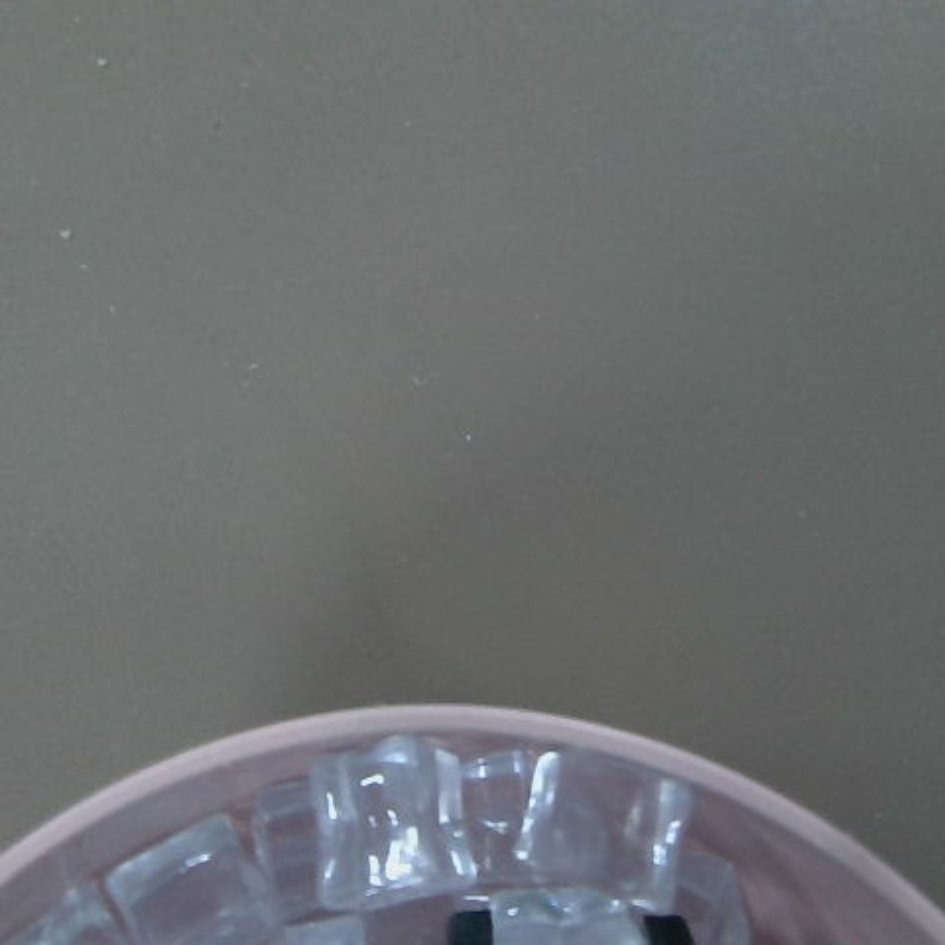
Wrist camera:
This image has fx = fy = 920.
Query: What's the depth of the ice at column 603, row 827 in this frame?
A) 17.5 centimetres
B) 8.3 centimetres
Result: A
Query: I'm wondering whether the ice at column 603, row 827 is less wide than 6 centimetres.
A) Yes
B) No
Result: A
